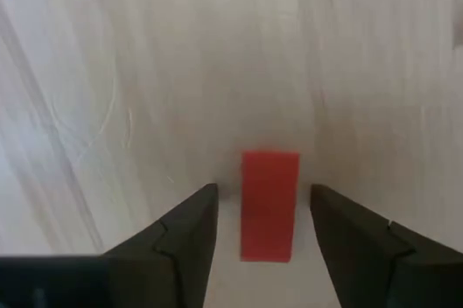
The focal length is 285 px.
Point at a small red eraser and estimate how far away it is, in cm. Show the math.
Pixel: (269, 204)
Edges: (240, 205), (295, 207)
Size in pixels = sqrt((295 - 240)^2 + (207 - 205)^2) = 55 px
Physical size ≈ 2.1 cm
Depth = focal length * physical size / size in pixels = 285 * 2.1 / 55 = 10.9 cm
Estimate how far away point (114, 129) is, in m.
0.11
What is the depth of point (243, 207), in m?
0.11
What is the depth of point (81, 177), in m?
0.12
